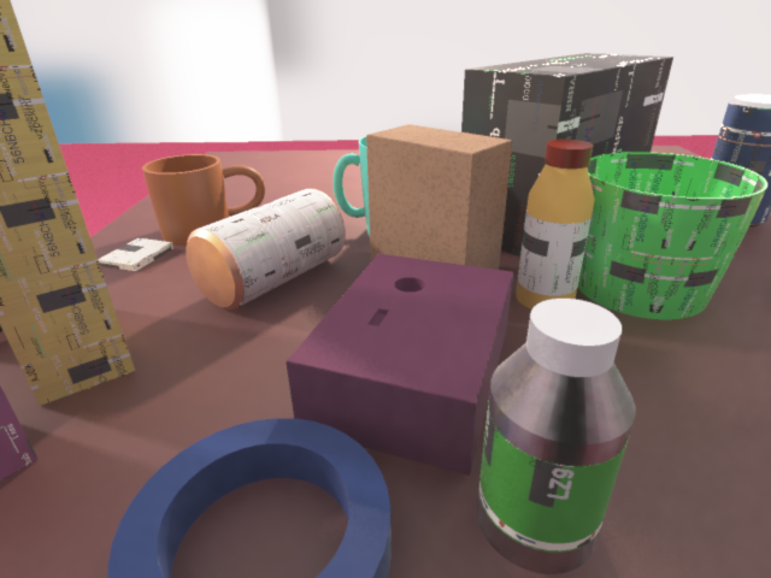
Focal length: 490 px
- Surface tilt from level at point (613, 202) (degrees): 87 deg
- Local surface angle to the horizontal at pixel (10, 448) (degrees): 90 deg
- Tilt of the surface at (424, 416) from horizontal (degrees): 90 deg
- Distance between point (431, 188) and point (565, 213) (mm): 93 mm
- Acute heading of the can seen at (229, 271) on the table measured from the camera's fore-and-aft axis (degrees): 37 deg
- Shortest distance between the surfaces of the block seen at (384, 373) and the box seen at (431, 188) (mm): 7 mm
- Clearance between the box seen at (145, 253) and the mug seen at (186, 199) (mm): 8 mm
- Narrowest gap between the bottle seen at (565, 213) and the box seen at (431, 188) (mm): 15 mm
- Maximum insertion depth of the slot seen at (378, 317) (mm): 3 mm
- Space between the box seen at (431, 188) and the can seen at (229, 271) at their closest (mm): 34 mm
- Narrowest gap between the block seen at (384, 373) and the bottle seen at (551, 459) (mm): 9 mm
